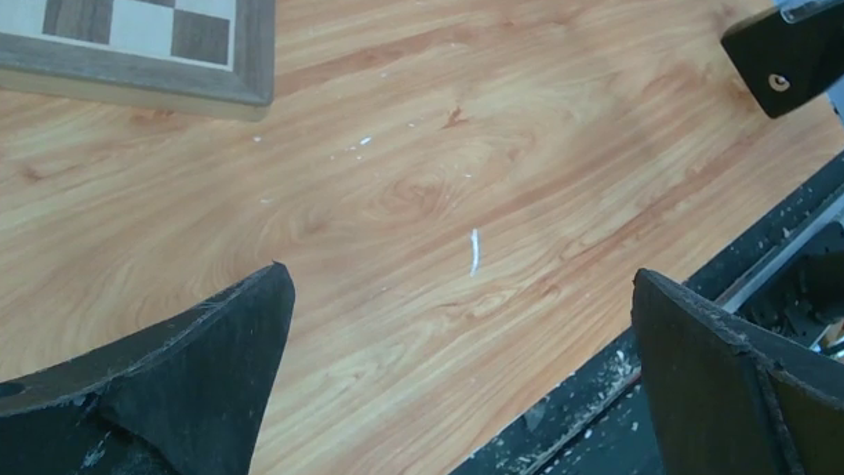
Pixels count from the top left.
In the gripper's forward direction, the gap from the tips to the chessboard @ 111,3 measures 20.7 cm.
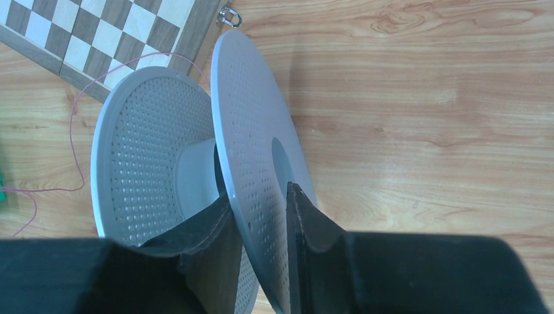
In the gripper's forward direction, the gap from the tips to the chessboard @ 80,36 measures 21.2 cm.
